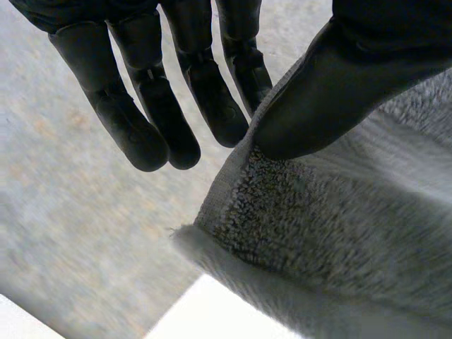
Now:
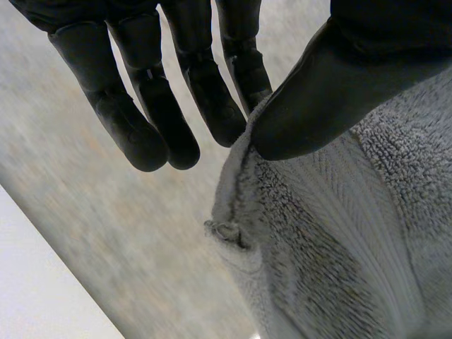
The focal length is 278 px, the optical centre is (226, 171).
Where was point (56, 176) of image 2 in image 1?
out of view
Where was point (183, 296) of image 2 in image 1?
[104, 262]
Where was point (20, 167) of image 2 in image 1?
out of view
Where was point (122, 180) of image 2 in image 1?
[5, 129]
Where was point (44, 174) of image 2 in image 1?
out of view
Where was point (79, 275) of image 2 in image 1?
out of view
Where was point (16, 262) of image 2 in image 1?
out of view
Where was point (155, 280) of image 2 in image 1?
[68, 248]
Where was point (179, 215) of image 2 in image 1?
[91, 170]
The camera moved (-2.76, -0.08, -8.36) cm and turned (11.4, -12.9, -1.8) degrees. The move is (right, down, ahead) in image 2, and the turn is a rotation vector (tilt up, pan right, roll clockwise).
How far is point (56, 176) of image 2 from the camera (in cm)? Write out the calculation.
Same point in image 1: out of view, so can't triangulate
Depth ≈ 65.1 cm
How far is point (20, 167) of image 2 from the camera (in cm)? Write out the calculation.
Same point in image 1: out of view, so can't triangulate
Depth ≈ 64.8 cm
